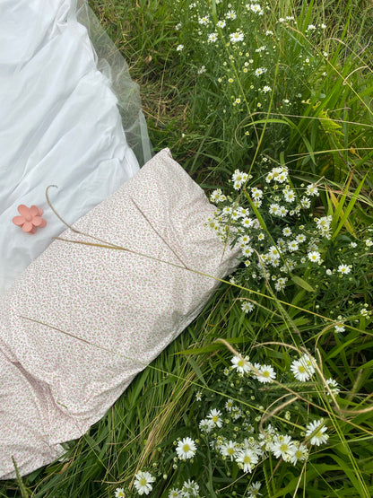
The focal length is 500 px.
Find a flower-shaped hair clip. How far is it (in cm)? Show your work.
Location: (30, 218)
Endpoints: (14, 216), (46, 223)
Size in the image = √((46 - 14)² + (223 - 216)²) = 33 px
True size ≈ 6.5 cm
Distance from the camera = focal length · true size / size in the image = 500 · 6.5 / 33 = 98.5 cm
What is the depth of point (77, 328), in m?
0.933
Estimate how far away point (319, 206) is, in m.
1.007
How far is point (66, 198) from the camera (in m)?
1.057
